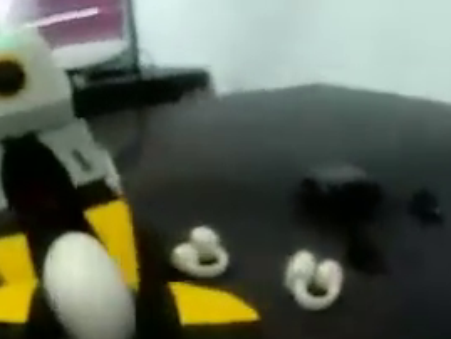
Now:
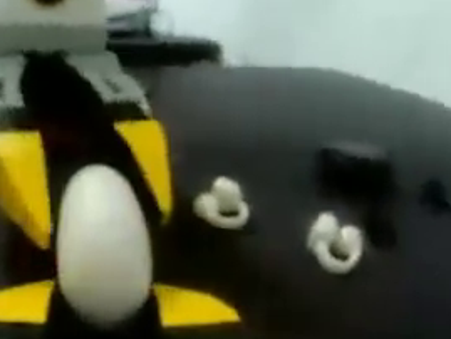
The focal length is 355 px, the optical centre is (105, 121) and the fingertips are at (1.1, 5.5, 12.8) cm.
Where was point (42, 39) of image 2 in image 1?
[11, 126]
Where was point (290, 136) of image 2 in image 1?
[272, 168]
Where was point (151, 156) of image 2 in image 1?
[118, 237]
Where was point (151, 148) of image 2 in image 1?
[118, 229]
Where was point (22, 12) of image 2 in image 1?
out of view
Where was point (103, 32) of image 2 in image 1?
[69, 106]
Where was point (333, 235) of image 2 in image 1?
[310, 272]
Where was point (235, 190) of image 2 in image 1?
[213, 237]
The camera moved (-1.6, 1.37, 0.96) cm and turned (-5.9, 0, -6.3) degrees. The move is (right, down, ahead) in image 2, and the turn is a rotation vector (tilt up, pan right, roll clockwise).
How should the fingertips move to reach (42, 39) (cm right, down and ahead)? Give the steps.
Same point in image 1: (11, 126)
Lens distortion: too large to triangulate
Depth by eye ~ 19.7 cm
Right of the camera ~ -3.6 cm
Down from the camera ~ -4.7 cm
Offset = (right, down, depth) - fingertips = (-3.6, -4.7, 19.7) - (1.1, 5.5, 12.8) = (-4.7, -10.2, 6.9) cm
Would the fingertips close on that exact spot? no
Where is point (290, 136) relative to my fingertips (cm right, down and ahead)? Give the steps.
Same point in image 1: (272, 168)
Lens distortion: too large to triangulate
Depth by eye ~ 28.3 cm
Right of the camera ~ 16.3 cm
Down from the camera ~ 1.3 cm
Offset = (right, down, depth) - fingertips = (16.3, 1.3, 28.3) - (1.1, 5.5, 12.8) = (15.2, -4.2, 15.5) cm
Would the fingertips close on that exact spot? no
